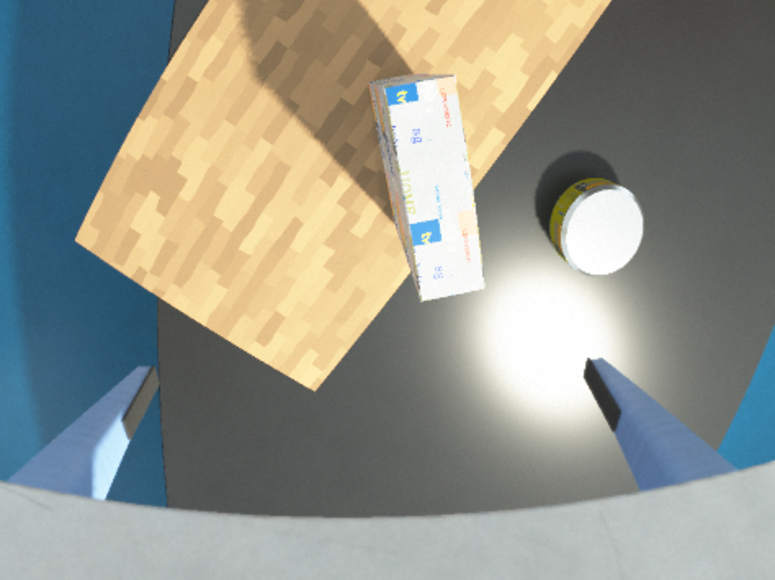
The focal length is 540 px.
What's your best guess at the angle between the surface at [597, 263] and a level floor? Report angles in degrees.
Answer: 0
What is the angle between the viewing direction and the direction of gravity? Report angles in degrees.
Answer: 24
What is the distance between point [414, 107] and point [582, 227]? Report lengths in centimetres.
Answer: 23.3
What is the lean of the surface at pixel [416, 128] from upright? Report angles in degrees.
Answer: 90
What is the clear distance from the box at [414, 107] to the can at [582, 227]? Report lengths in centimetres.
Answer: 10.3
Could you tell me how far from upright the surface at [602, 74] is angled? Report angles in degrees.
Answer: 90
